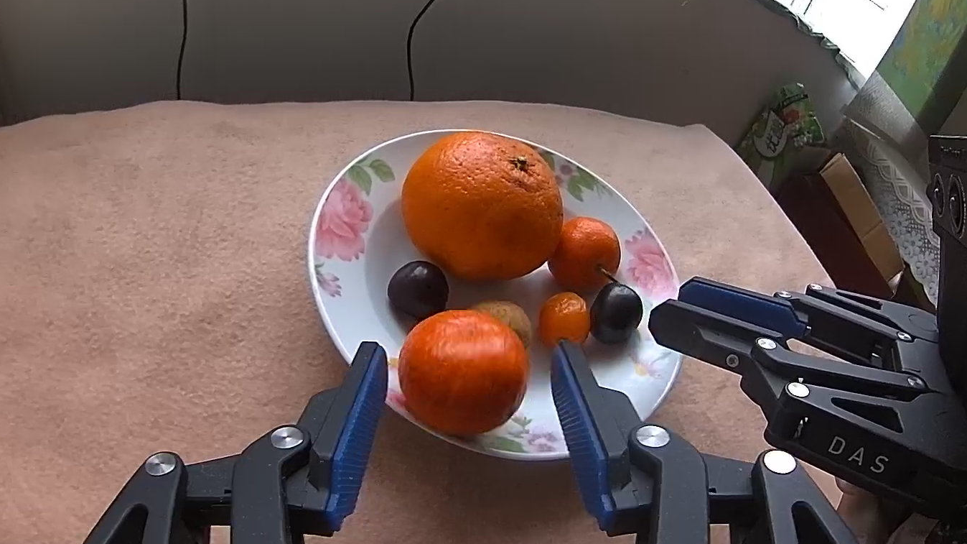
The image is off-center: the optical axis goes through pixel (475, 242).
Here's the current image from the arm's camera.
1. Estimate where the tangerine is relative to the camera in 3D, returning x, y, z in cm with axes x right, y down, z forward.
(-0.2, 3.4, 11.0)
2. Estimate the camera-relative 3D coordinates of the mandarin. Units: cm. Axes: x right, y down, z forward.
(5.3, 0.7, 20.0)
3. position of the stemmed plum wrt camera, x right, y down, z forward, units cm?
(6.4, 3.2, 18.2)
